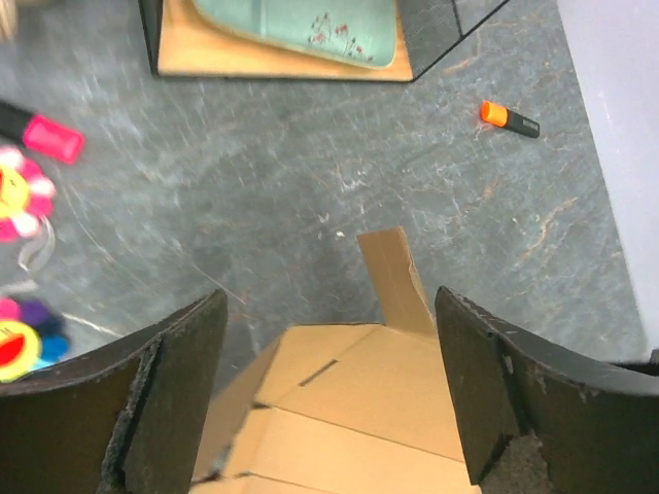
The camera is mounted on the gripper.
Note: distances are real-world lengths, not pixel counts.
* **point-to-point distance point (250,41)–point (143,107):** 12 cm
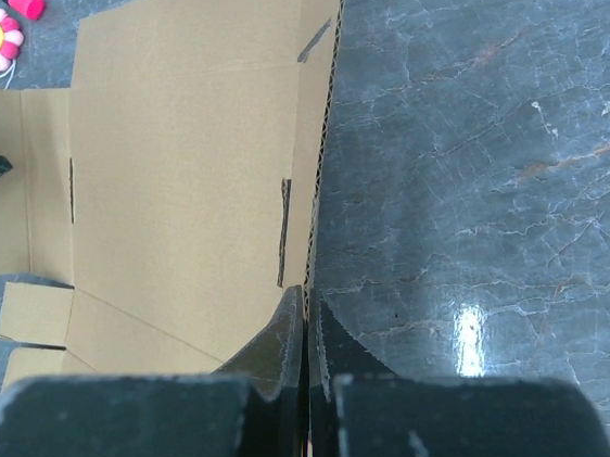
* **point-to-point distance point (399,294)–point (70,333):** 30 cm
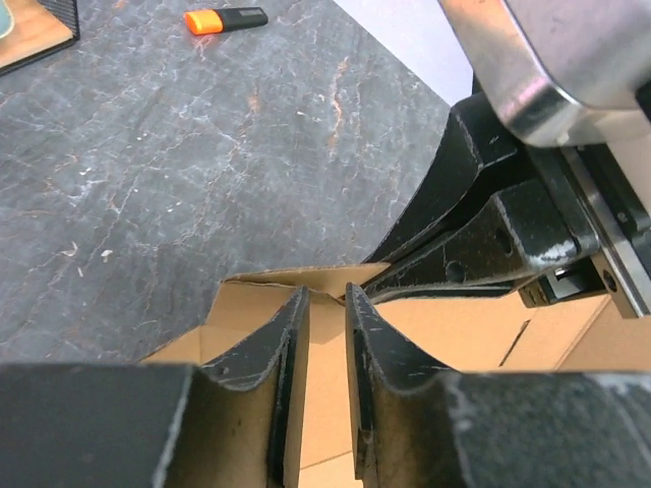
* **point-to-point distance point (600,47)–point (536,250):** 6 cm
